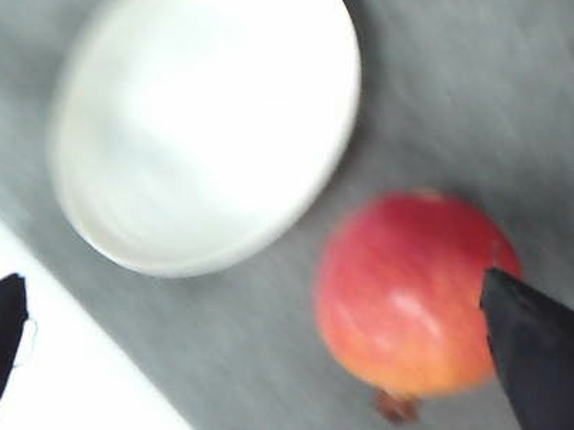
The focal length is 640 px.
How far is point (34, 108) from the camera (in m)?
0.458
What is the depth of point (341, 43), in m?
0.331
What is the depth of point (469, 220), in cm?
23.7
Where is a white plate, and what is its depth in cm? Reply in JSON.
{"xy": [209, 91], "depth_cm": 38.5}
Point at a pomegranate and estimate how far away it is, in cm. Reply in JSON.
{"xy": [399, 285], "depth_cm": 23.0}
